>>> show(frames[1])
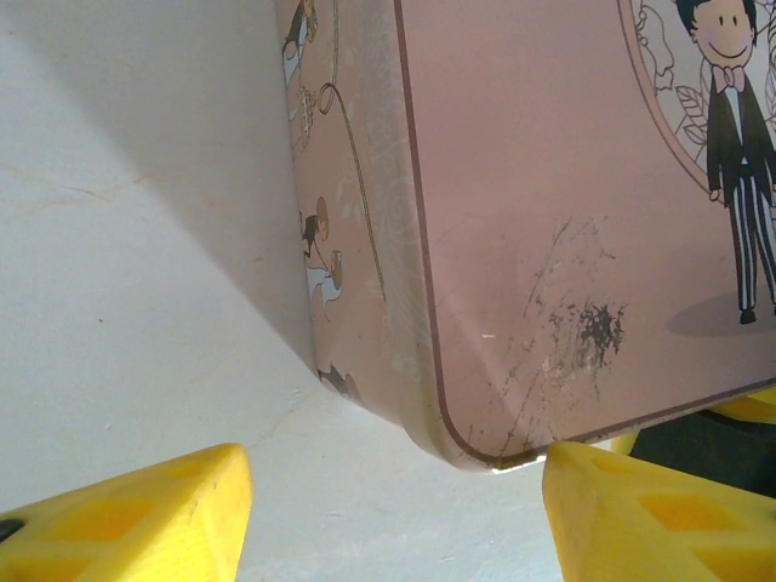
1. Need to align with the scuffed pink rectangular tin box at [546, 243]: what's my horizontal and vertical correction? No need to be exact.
The alignment correction needed for the scuffed pink rectangular tin box at [546, 243] in the tool frame is 3 cm to the right and 4 cm up.
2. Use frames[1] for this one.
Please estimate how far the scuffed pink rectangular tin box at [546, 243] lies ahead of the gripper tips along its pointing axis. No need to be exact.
In the gripper's forward direction, the gap from the tips to the scuffed pink rectangular tin box at [546, 243] measures 3 cm.
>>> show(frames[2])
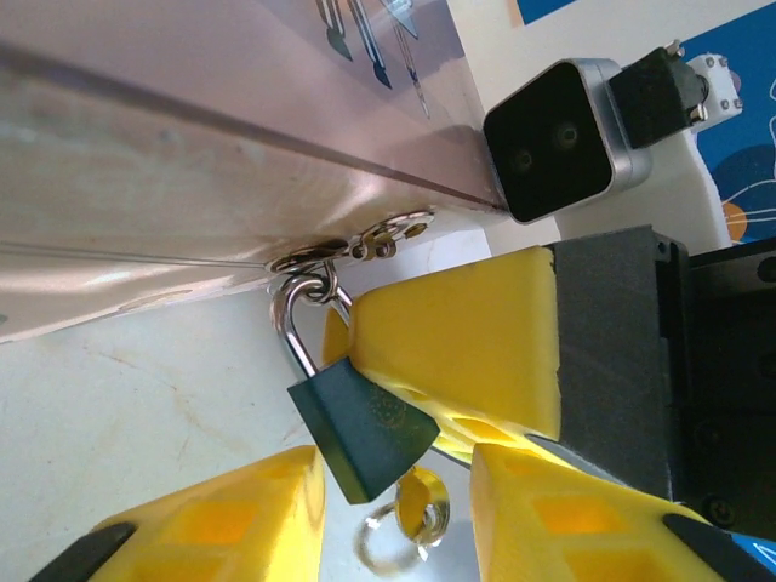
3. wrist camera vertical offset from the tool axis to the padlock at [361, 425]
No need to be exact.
For the arm to point straight at the padlock at [361, 425], its up/down shift in the gripper's own frame is 1 cm up.
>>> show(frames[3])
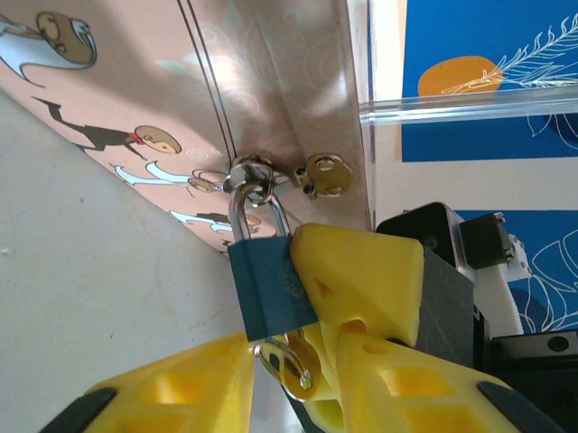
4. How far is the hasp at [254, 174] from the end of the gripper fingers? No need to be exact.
Straight-line range from the fingertips to the hasp at [254, 174]: 5 cm.
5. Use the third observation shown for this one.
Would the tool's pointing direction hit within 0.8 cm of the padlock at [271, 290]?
no
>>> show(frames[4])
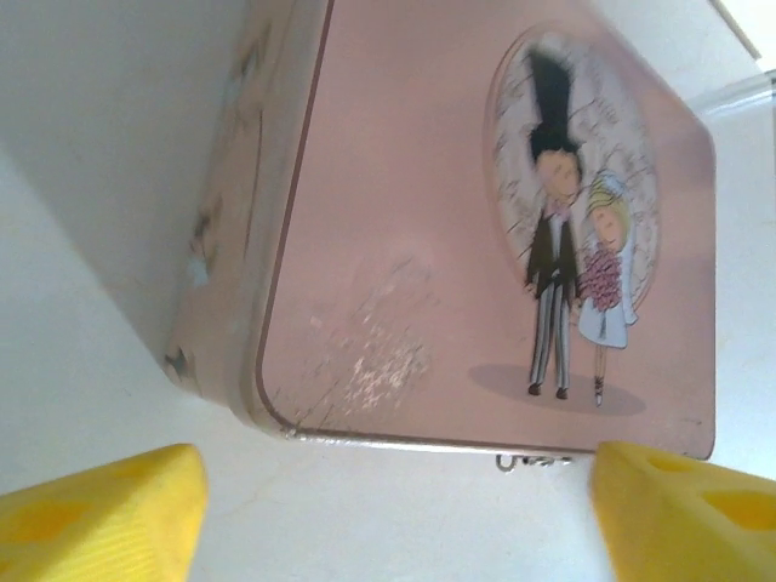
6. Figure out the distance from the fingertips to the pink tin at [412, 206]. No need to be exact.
Distance from the claw tips to the pink tin at [412, 206] is estimated at 7 cm.
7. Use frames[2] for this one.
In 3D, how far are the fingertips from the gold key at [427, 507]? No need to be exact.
Measured at the fingertips, my distance to the gold key at [427, 507] is 1 cm.
